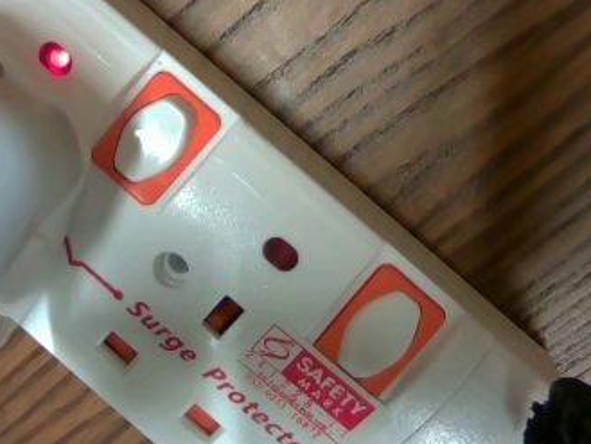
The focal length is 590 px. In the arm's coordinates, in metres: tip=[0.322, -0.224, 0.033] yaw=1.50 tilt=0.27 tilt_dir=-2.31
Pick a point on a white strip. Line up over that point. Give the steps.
White strip: at (230, 293)
Going straight down, the gripper lands at: (279, 357)
Error right in the picture: about -0.009 m
Error up in the picture: about 0.011 m
Picture right, in the arm's axes = (cos(yaw), sin(yaw)) = (cos(1.50), sin(1.50)) = (0.071, 0.997)
Picture up, in the arm's axes = (-sin(yaw), cos(yaw)) = (-0.997, 0.071)
Move = error right * picture right + error up * picture up = -0.009 * (0.071, 0.997) + 0.011 * (-0.997, 0.071) = (-0.012, -0.008) m
New position = tip + move = (0.322, -0.224) + (-0.012, -0.008) = (0.310, -0.232) m
Distance to move = sqrt((-0.012)^2 + (-0.008)^2) = 0.014 m
Already lined up (within 0.02 m)? 0.014 < 0.02, so yes
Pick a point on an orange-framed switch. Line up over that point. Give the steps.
Orange-framed switch: at (157, 137)
Going straight down, the gripper lands at: (279, 357)
Error right in the picture: about -0.024 m
Error up in the picture: about 0.039 m
Picture right, in the arm's axes = (cos(yaw), sin(yaw)) = (cos(1.50), sin(1.50)) = (0.071, 0.997)
Picture up, in the arm's axes = (-sin(yaw), cos(yaw)) = (-0.997, 0.071)
Move = error right * picture right + error up * picture up = -0.024 * (0.071, 0.997) + 0.039 * (-0.997, 0.071) = (-0.041, -0.021) m
New position = tip + move = (0.322, -0.224) + (-0.041, -0.021) = (0.281, -0.245) m
Distance to move = sqrt((-0.041)^2 + (-0.021)^2) = 0.046 m
Already lined up (within 0.02 m)? 0.046 >= 0.02, so no
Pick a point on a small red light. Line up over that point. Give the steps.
Small red light: at (58, 60)
Going straight down, the gripper lands at: (279, 357)
Error right in the picture: about -0.043 m
Error up in the picture: about 0.053 m
Picture right, in the arm's axes = (cos(yaw), sin(yaw)) = (cos(1.50), sin(1.50)) = (0.071, 0.997)
Picture up, in the arm's axes = (-sin(yaw), cos(yaw)) = (-0.997, 0.071)
Move = error right * picture right + error up * picture up = -0.043 * (0.071, 0.997) + 0.053 * (-0.997, 0.071) = (-0.056, -0.039) m
New position = tip + move = (0.322, -0.224) + (-0.056, -0.039) = (0.266, -0.263) m
Distance to move = sqrt((-0.056)^2 + (-0.039)^2) = 0.068 m
Already lined up (within 0.02 m)? 0.068 >= 0.02, so no
